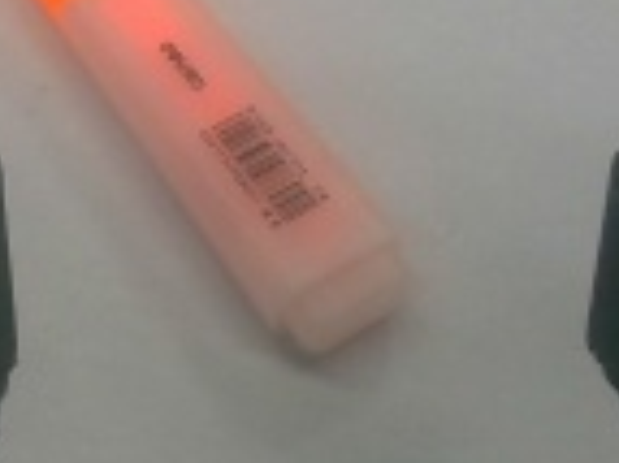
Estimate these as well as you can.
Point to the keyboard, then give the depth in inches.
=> I'd need a view that shows the keyboard, and this one doesn't.
